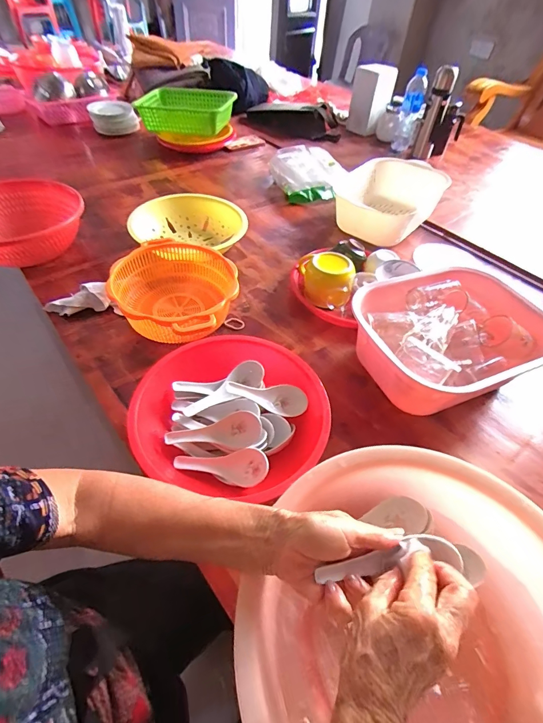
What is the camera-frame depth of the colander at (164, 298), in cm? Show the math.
Edges: (106, 291), (239, 291)
Physical size across the view ≈ 24.4 cm
Size in pixels = 239 − 106 = 133 px
Focal length ≈ 360 px
Depth = focal length × physical size ÷ size in pixels = 360 × 24.4 ÷ 133 = 66.0 cm
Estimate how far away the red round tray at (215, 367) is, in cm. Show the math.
Edges: (125, 419), (331, 419)
Physical size across the view ≈ 28.8 cm
Size in pixels = 331 − 125 = 206 px
Depth = focal length × physical size ÷ size in pixels = 360 × 28.8 ÷ 206 = 50.3 cm
